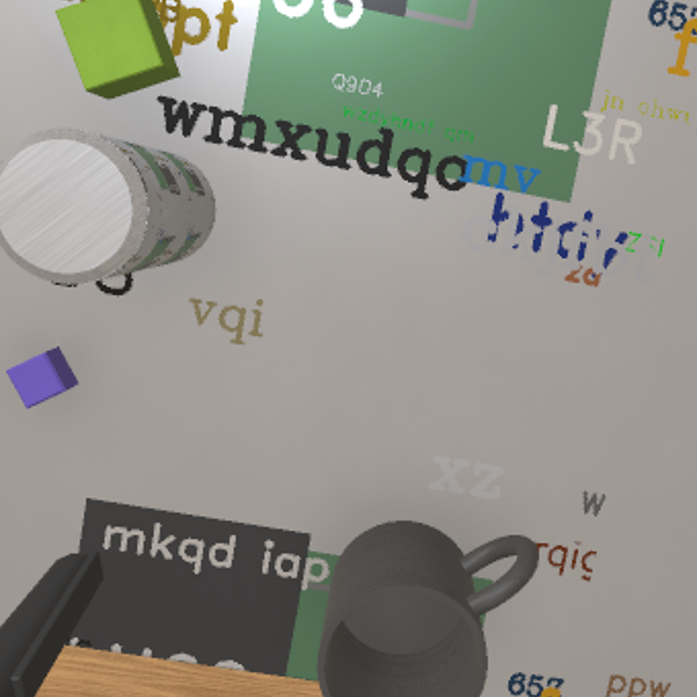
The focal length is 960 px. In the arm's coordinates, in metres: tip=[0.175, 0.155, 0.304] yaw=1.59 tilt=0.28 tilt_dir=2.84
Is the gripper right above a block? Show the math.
Block: pixel (42, 378)
Where the gripper would land: (404, 315)
Error right in the picture: about -0.168 m
Error up in the picture: about -0.023 m
Picture right, in the arm's axes = (cos(yaw), sin(yaw)) = (cos(1.59), sin(1.59)) = (-0.019, 1.000)
Picture up, in the arm's axes = (-sin(yaw), cos(yaw)) = (-1.000, -0.019)
Move = error right * picture right + error up * picture up = -0.168 * (-0.019, 1.000) + (-0.023) * (-1.000, -0.019) = (0.026, -0.168) m
New position = tip + move = (0.175, 0.155) + (0.026, -0.168) = (0.201, -0.013) m
Distance to move = sqrt(0.026^2 + (-0.168)^2) = 0.170 m
Lined up (within 0.02 m)? 0.170 >= 0.02, so no
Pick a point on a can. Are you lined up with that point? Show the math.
Can: pixel (97, 206)
Where the gripper would land: (404, 315)
Error right in the picture: about -0.104 m
Error up in the picture: about 0.055 m
Picture right, in the arm's axes = (cos(yaw), sin(yaw)) = (cos(1.59), sin(1.59)) = (-0.019, 1.000)
Picture up, in the arm's axes = (-sin(yaw), cos(yaw)) = (-1.000, -0.019)
Move = error right * picture right + error up * picture up = -0.104 * (-0.019, 1.000) + 0.055 * (-1.000, -0.019) = (-0.053, -0.105) m
New position = tip + move = (0.175, 0.155) + (-0.053, -0.105) = (0.122, 0.050) m
Distance to move = sqrt((-0.053)^2 + (-0.105)^2) = 0.118 m
Lined up (within 0.02 m)? 0.118 >= 0.02, so no
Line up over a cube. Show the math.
Cube: pixel (117, 44)
Where the gripper would land: (404, 315)
Error right in the picture: about -0.121 m
Error up in the picture: about 0.124 m
Picture right, in the arm's axes = (cos(yaw), sin(yaw)) = (cos(1.59), sin(1.59)) = (-0.019, 1.000)
Picture up, in the arm's axes = (-sin(yaw), cos(yaw)) = (-1.000, -0.019)
Move = error right * picture right + error up * picture up = -0.121 * (-0.019, 1.000) + 0.124 * (-1.000, -0.019) = (-0.122, -0.123) m
New position = tip + move = (0.175, 0.155) + (-0.122, -0.123) = (0.053, 0.032) m
Distance to move = sqrt((-0.122)^2 + (-0.123)^2) = 0.173 m
Already lined up (within 0.02 m)? 0.173 >= 0.02, so no
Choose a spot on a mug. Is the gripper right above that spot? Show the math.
Mug: pixel (411, 640)
Where the gripper would land: (404, 315)
Error right in the picture: about -0.001 m
Error up in the picture: about -0.166 m
Picture right, in the arm's axes = (cos(yaw), sin(yaw)) = (cos(1.59), sin(1.59)) = (-0.019, 1.000)
Picture up, in the arm's axes = (-sin(yaw), cos(yaw)) = (-1.000, -0.019)
Move = error right * picture right + error up * picture up = -0.001 * (-0.019, 1.000) + (-0.166) * (-1.000, -0.019) = (0.166, 0.002) m
New position = tip + move = (0.175, 0.155) + (0.166, 0.002) = (0.341, 0.157) m
Distance to move = sqrt(0.166^2 + 0.002^2) = 0.166 m
Lined up (within 0.02 m)? 0.166 >= 0.02, so no
